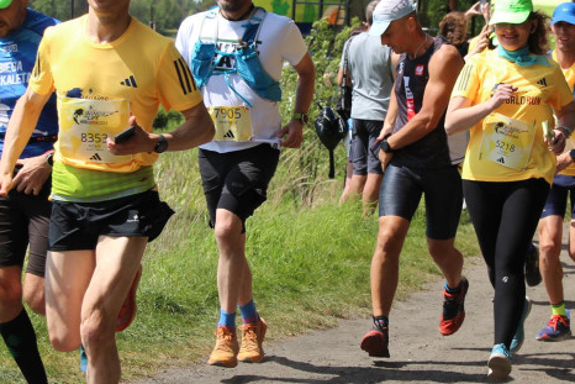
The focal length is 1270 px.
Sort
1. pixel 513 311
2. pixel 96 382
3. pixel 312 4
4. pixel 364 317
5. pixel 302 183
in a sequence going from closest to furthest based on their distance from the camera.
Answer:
pixel 96 382, pixel 513 311, pixel 364 317, pixel 302 183, pixel 312 4

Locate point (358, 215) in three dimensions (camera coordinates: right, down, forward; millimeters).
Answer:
(661, 219, 11803)

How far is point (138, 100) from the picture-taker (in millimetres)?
5040

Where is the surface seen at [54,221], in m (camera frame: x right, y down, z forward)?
(-0.95, 0.12, 5.18)

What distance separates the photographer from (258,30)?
6981 millimetres

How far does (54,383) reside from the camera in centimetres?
652

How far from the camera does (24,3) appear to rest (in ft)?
19.4

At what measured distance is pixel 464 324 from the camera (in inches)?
349

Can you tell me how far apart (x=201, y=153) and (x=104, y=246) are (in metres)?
2.13

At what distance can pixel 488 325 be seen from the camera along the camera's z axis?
8820 millimetres

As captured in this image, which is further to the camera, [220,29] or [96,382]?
[220,29]

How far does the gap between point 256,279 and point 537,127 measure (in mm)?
2906

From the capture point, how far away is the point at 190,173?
13.8 meters

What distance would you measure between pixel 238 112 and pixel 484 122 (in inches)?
53.7

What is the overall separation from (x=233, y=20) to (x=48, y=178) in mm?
1712

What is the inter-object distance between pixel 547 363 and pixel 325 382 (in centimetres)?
151

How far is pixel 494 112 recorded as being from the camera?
7014 mm

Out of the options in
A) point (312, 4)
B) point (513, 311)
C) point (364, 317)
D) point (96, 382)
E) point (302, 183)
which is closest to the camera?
point (96, 382)

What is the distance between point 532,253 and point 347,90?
207 inches

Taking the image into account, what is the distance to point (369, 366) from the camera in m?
7.41

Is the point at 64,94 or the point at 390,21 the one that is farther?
the point at 390,21

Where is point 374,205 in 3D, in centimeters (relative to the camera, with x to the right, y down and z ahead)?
(83, 13, 1215)

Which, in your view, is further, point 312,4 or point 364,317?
point 312,4
